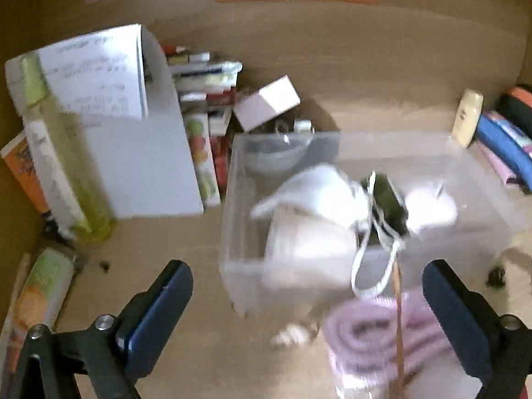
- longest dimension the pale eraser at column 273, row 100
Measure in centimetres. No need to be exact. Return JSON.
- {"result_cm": 7}
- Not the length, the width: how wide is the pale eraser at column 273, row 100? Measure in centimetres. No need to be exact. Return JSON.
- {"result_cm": 4}
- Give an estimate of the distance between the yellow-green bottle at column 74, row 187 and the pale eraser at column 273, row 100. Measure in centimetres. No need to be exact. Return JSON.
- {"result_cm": 24}
